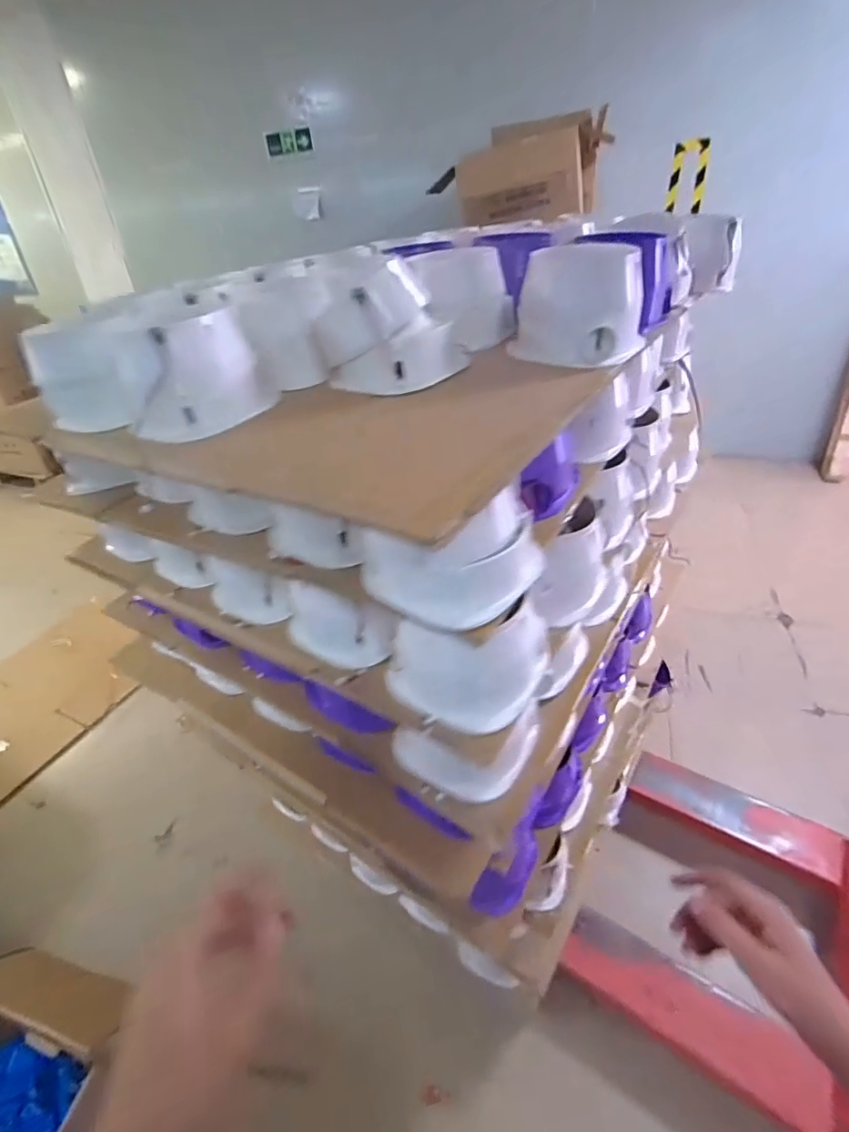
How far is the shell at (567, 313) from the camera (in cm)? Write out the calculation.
Edge pixels: (516, 309), (642, 309)
True size ≈ 13.2 cm
Size in the image = 642 - 516 = 126 px
Focal length ≈ 530 px
Depth = focal length × true size / size in the image = 530 × 13.2 / 126 = 55.5 cm
